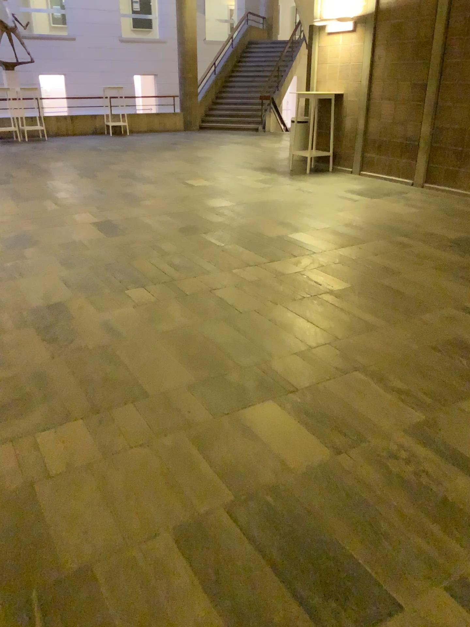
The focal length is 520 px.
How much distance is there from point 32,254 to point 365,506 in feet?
11.6

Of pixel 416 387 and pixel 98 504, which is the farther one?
pixel 416 387

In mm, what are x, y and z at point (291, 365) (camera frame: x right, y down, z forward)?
(297, 302, 2693)

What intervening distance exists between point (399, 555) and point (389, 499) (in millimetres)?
241

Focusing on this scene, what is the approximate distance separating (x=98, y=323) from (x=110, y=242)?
1711 mm

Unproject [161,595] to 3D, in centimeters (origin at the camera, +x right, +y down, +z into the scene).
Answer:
(-21, 82, 149)

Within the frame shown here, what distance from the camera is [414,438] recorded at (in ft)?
7.04

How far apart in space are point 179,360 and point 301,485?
1069 mm

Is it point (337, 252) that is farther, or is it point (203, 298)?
point (337, 252)

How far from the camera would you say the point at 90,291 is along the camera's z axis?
361 centimetres

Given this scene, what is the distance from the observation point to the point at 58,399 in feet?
7.88

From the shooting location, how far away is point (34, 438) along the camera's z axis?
84.5 inches

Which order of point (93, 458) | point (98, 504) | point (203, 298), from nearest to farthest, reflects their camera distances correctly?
point (98, 504)
point (93, 458)
point (203, 298)

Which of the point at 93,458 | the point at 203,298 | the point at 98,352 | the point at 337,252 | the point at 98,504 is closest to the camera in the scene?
the point at 98,504

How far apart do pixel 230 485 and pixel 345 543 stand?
45 cm

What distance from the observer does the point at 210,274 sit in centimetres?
394

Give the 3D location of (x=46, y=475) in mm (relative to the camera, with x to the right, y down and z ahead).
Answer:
(-701, 630, 1944)

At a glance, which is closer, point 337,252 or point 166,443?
point 166,443

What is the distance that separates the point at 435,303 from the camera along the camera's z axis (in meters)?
3.43

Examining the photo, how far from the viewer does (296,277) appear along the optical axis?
12.8ft

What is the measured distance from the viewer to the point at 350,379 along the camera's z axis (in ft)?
8.42

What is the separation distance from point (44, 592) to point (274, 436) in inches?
40.0

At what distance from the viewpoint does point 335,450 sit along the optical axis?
2072 millimetres
